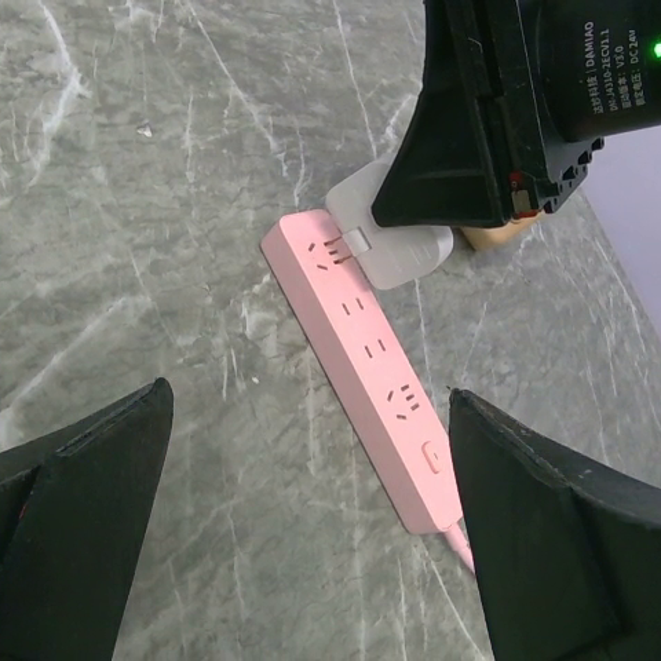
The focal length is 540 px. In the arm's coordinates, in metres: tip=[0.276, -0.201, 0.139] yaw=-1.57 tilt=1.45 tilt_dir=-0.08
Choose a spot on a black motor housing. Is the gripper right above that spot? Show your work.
Black motor housing: pixel (598, 62)
Going straight down, the gripper lands at: (149, 490)
Gap right in the picture ≈ 0.056 m
Gap up in the picture ≈ 0.107 m
Picture right, in the arm's axes = (cos(yaw), sin(yaw)) = (cos(-1.57), sin(-1.57)) = (0.001, -1.000)
Picture up, in the arm's axes = (-sin(yaw), cos(yaw)) = (1.000, 0.001)
Move = gap right × picture right + gap up × picture up = 0.056 × (0.001, -1.000) + 0.107 × (1.000, 0.001) = (0.107, -0.056) m
Target = tip + move = (0.276, -0.201) + (0.107, -0.056) = (0.383, -0.257) m
Length of the move = √(0.107² + (-0.056)²) = 0.121 m
Lined up (within 0.02 m)? 0.121 ≥ 0.02, so no
